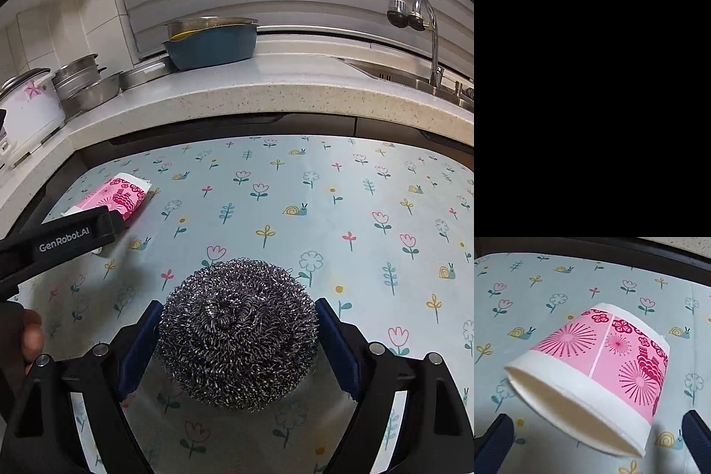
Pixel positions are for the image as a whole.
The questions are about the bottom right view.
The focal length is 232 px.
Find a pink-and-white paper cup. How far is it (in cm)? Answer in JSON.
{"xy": [595, 379], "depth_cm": 11.3}
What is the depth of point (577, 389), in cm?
10.6
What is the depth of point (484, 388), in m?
0.147
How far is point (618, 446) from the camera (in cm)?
11.1
